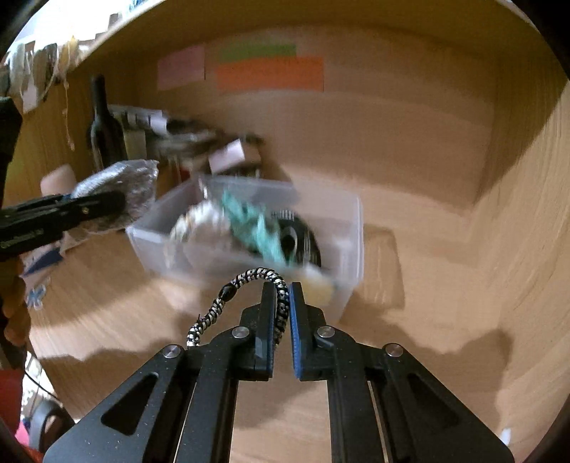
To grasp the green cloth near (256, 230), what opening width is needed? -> 3.6 cm
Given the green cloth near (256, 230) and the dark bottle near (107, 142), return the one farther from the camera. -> the dark bottle
